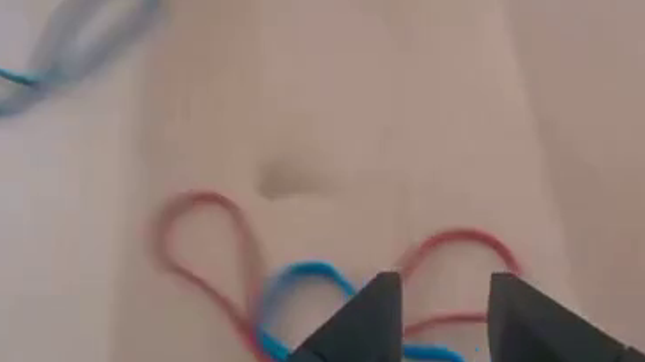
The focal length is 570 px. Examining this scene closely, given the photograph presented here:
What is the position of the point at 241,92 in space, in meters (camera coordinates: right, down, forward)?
(-0.028, -0.031, 0.211)

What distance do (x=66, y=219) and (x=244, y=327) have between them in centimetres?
7.5

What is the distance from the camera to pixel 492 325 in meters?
0.10

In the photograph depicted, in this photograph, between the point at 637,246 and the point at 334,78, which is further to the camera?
the point at 334,78

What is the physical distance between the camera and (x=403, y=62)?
0.20 metres

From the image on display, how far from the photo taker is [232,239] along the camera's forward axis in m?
0.18

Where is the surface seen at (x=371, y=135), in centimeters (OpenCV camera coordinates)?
(1.7, -1.5, 19.3)

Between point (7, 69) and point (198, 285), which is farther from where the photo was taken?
point (7, 69)

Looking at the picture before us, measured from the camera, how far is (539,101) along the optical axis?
18.6 centimetres

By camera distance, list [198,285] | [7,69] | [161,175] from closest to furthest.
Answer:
1. [198,285]
2. [161,175]
3. [7,69]

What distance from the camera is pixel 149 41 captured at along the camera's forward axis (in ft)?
0.76

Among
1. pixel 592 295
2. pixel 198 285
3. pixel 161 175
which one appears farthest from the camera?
pixel 161 175

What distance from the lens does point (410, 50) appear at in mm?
206

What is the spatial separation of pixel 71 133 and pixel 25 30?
59mm

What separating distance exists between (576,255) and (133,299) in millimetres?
134

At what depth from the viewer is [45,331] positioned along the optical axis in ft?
0.59

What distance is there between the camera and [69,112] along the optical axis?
0.727ft

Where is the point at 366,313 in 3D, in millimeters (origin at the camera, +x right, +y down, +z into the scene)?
(7, 20, 84)

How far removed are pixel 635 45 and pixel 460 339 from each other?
0.12 metres

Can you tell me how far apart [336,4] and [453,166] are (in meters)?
0.08

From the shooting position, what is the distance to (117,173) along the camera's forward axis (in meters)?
0.20

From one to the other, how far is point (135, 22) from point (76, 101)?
0.04m

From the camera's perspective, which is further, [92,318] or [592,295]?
[92,318]
